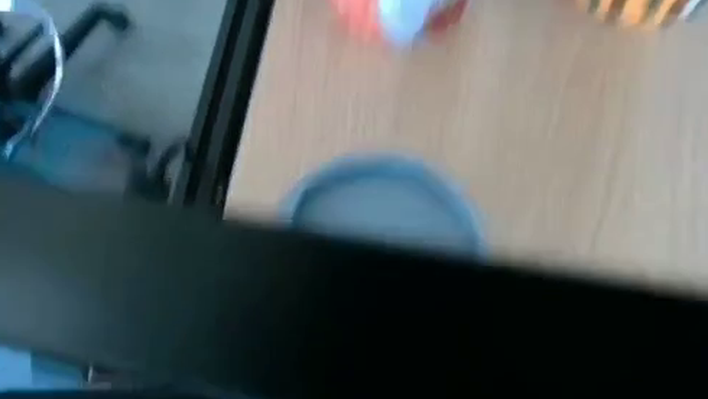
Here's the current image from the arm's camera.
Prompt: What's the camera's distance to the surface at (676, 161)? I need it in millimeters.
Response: 152 mm

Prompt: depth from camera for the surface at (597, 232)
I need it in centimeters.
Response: 15.0 cm

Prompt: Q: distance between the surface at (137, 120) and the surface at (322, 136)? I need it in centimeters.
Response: 118.3 cm

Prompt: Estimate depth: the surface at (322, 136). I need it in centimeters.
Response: 17.7 cm

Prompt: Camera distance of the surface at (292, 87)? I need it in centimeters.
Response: 18.5 cm

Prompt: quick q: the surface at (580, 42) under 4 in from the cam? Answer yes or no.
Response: no

